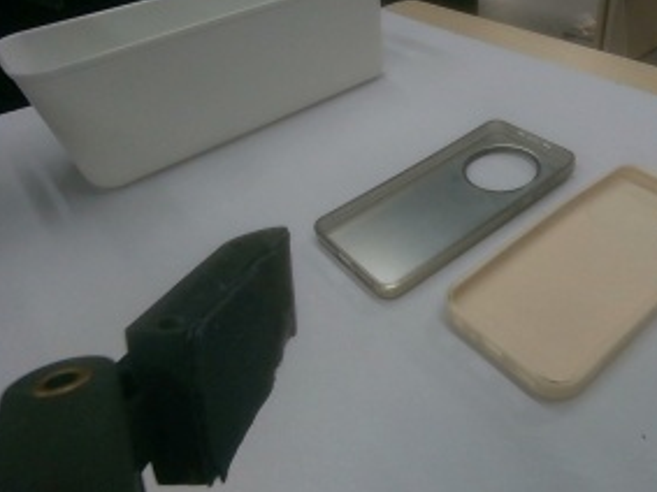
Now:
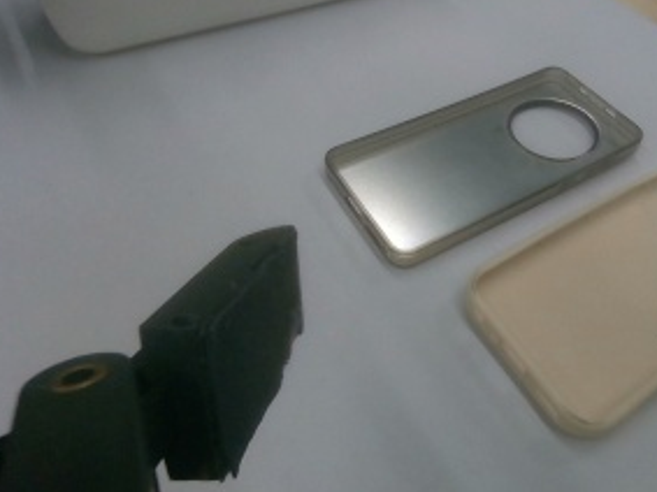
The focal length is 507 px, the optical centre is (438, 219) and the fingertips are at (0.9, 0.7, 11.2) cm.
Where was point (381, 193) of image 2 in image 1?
[365, 244]
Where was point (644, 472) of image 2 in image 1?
[618, 413]
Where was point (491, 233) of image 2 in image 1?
[460, 258]
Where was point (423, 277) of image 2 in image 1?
[408, 303]
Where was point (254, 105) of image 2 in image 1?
[250, 200]
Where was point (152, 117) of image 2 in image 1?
[168, 225]
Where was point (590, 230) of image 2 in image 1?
[544, 239]
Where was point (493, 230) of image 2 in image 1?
[462, 256]
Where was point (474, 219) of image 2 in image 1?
[445, 248]
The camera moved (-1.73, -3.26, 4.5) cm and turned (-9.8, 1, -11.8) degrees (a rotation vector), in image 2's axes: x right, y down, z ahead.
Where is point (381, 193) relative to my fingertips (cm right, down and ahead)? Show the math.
Same point in image 1: (365, 244)
Lens distortion: small
Corrected for the turn = (365, 244) rotated by (9.8, -1, 11.8) degrees = (361, 141)
Disparity in y = 141 - 193 = -52 px
Pixels from centre = 141 - 219 = -78 px
Depth = (focal length * move down - pixels from centre * move ahead) / disparity = (507 * (-3.26) - (-78) * 4.5) / (-52) = (-1652.82 - (-351)) / (-52) = -1301.82 / (-52) = 25.0 cm
Right of the camera = (x - centre x) * depth / focal length = (381 - 438) * 25.0 / 507 = -2.8 cm
Down from the camera = (y - centre y) * depth / focal length = (193 - 219) * 25.0 / 507 = -1.3 cm
Offset = (right, down, depth) - fingertips = (-2.8, -1.3, 25.0) - (0.9, 0.7, 11.2) = (-3.7, -2.0, 13.8) cm
Is that point where the fingertips would close? no
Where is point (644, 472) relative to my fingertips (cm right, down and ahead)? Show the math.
Same point in image 1: (618, 413)
Lens distortion: small
Corrected for the turn = (618, 413) rotated by (9.8, -1, 11.8) degrees = (567, 348)
Disparity in y = 348 - 472 = -124 px
Pixels from centre = 348 - 219 = 129 px
Depth = (focal length * move down - pixels from centre * move ahead) / disparity = (507 * (-3.26) - 129 * 4.5) / (-124) = (-1652.82 - 580.5) / (-124) = -2233.32 / (-124) = 18.0 cm
Right of the camera = (x - centre x) * depth / focal length = (644 - 438) * 18.0 / 507 = 7.3 cm
Down from the camera = (y - centre y) * depth / focal length = (472 - 219) * 18.0 / 507 = 9.0 cm
Offset = (right, down, depth) - fingertips = (7.3, 9.0, 18.0) - (0.9, 0.7, 11.2) = (6.4, 8.3, 6.8) cm
Is that point where the fingertips would close? no
